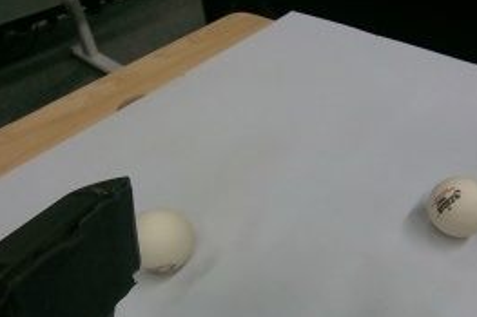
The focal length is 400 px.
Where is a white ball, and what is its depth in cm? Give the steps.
Location: (461, 201)
Endpoints: (460, 176), (460, 236)
Size in the image = 236 - 176 = 60 px
Physical size: about 3.8 cm
Distance = focal length * physical size / size in the image = 400 * 3.8 / 60 = 25.3 cm
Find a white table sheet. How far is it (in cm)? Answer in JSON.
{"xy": [327, 301], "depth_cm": 23.4}
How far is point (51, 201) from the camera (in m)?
0.289
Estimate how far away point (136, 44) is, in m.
1.796
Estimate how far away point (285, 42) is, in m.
0.467
